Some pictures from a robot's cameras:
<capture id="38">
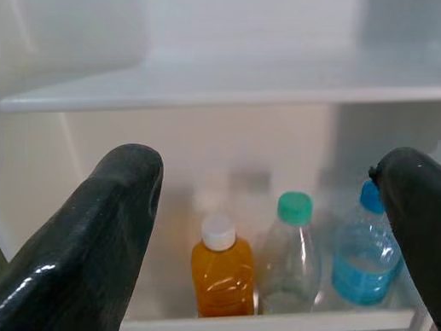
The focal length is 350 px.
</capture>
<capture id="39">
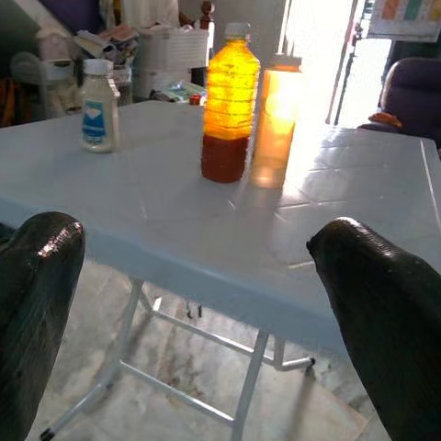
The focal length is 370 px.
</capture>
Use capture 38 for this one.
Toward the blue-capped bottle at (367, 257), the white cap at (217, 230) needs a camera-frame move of 13.6 cm to the right, 2.3 cm down and 1.1 cm back.
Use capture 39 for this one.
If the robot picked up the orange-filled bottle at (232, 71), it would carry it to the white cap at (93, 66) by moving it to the left in the frame.
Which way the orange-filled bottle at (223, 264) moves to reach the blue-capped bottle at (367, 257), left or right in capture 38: right.
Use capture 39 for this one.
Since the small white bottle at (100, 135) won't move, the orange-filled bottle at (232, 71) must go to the left in the image to meet it.
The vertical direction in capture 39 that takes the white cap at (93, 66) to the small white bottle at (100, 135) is down.
